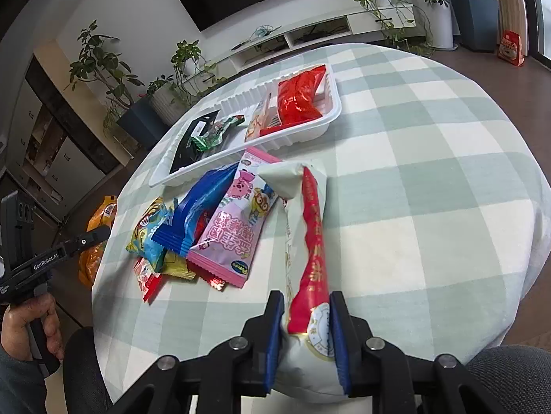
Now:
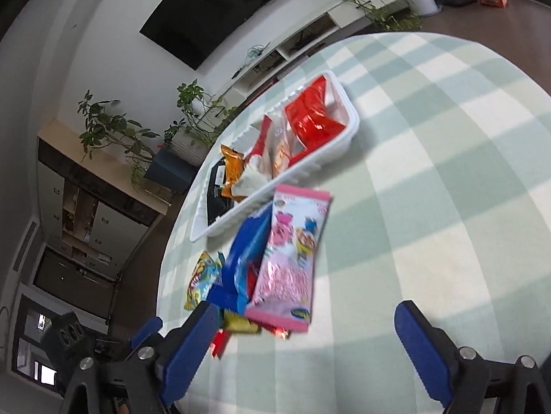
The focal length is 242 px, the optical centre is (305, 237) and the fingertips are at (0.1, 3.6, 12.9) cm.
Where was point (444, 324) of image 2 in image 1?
[378, 300]
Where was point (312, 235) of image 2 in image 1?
[268, 198]
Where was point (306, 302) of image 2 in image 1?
[247, 257]
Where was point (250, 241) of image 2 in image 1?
[209, 189]
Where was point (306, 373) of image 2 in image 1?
[232, 327]
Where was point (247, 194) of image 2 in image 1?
[217, 151]
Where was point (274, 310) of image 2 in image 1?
[216, 257]
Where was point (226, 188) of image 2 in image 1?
[201, 140]
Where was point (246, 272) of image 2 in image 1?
[197, 217]
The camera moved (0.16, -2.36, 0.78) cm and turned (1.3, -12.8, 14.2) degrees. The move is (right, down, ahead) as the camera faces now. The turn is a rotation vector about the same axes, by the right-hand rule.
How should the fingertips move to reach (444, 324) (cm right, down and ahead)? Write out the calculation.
Same point in image 1: (378, 300)
Lens distortion: too large to triangulate
Depth ~ 11.4 cm
Right of the camera ~ 7.8 cm
Down from the camera ~ 4.9 cm
Offset = (right, down, depth) - fingertips = (7.8, 4.9, 11.4) - (0.1, 3.6, 12.9) = (7.7, 1.3, -1.5) cm
Would the fingertips close on that exact spot? no
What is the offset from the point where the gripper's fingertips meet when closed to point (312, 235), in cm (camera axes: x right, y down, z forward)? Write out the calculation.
Same point in image 1: (268, 198)
Lens distortion: small
Corrected for the turn = (268, 198) rotated by (-1.3, 12.8, -14.2) degrees = (314, 208)
Shift in y = 208 - 235 = -27 px
Pixels from centre = 208 - 237 = -29 px
Depth = (focal length * move down - pixels from centre * move ahead) / shift = (242 * (-2.36) - (-29) * 0.78) / (-27) = (-571.12 - (-22.62)) / (-27) = -548.5 / (-27) = 20.3 cm
Right of the camera = (x - centre x) * depth / focal length = (312 - 305) * 20.3 / 242 = 0.6 cm
Down from the camera = (y - centre y) * depth / focal length = (235 - 237) * 20.3 / 242 = -0.2 cm
Offset = (right, down, depth) - fingertips = (0.6, -0.2, 20.3) - (0.1, 3.6, 12.9) = (0.5, -3.8, 7.4) cm
Would the fingertips close on that exact spot? no
